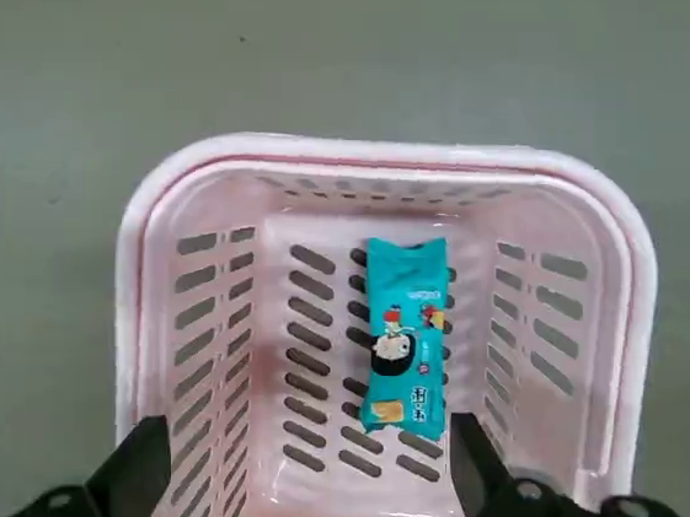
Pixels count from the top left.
What is the distance between the camera and the point at (156, 269)? In inches, please. Just the number.
=> 7.3
Calculate the distance from the point at (637, 136) to the point at (135, 252). In inches, please. Just the number.
=> 12.1
Give the depth of the point at (198, 426) relative to the camera. In inches, please. Just the number.
=> 9.5
